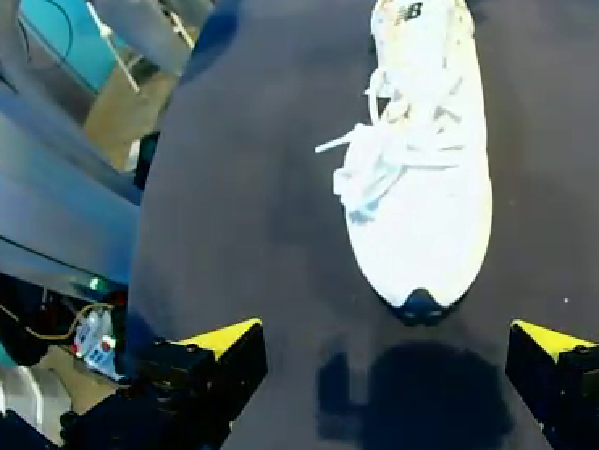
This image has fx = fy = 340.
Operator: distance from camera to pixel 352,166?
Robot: About 7.6 in.
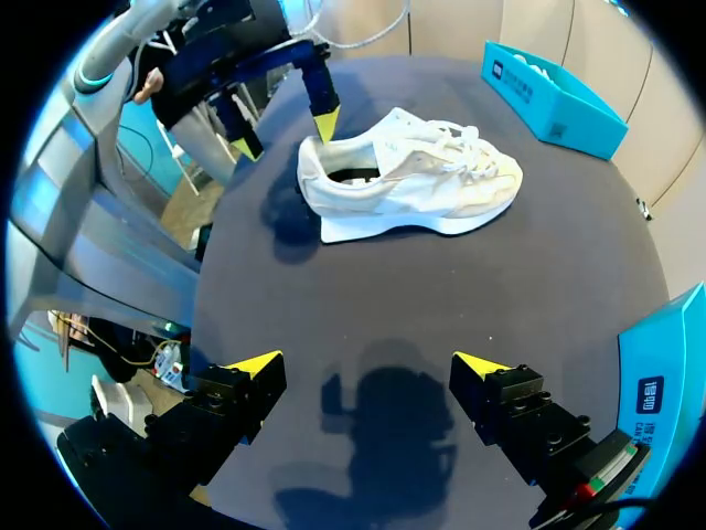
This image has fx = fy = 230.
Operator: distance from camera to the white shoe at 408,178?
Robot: About 8.1 in.
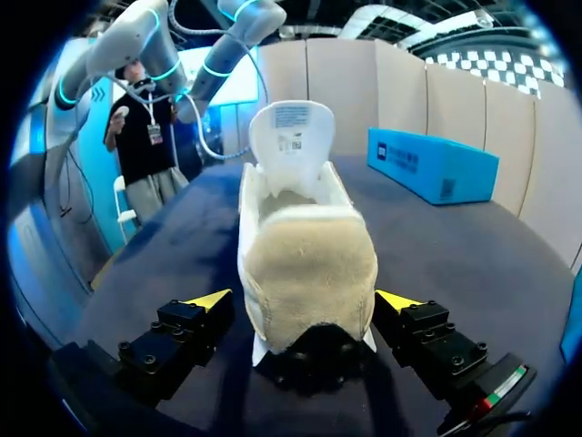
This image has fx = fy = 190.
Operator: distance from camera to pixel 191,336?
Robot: About 2.4 in.
